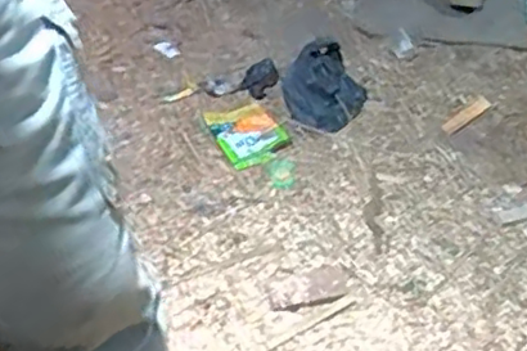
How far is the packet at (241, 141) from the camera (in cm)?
168.3
